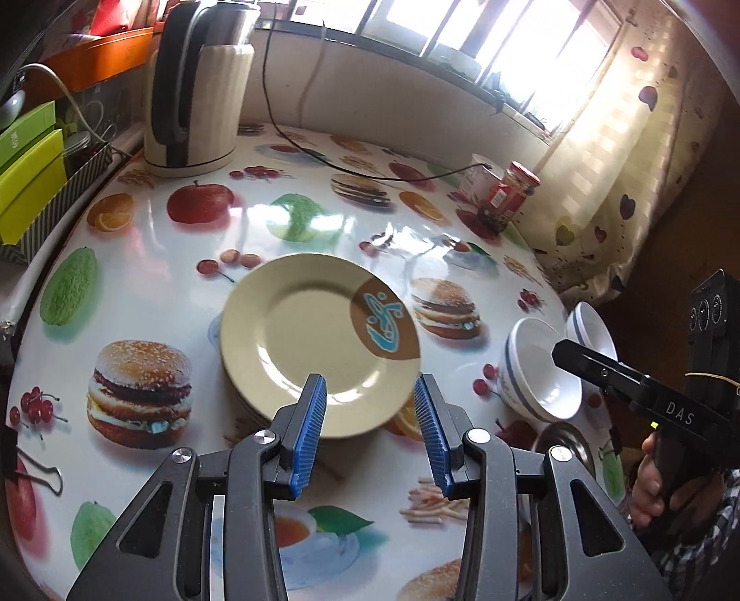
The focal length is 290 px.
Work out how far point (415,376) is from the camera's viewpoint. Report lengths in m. 0.207m
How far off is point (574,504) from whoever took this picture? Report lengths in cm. 4.6cm
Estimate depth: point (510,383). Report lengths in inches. 8.6in
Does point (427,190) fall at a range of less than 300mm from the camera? no
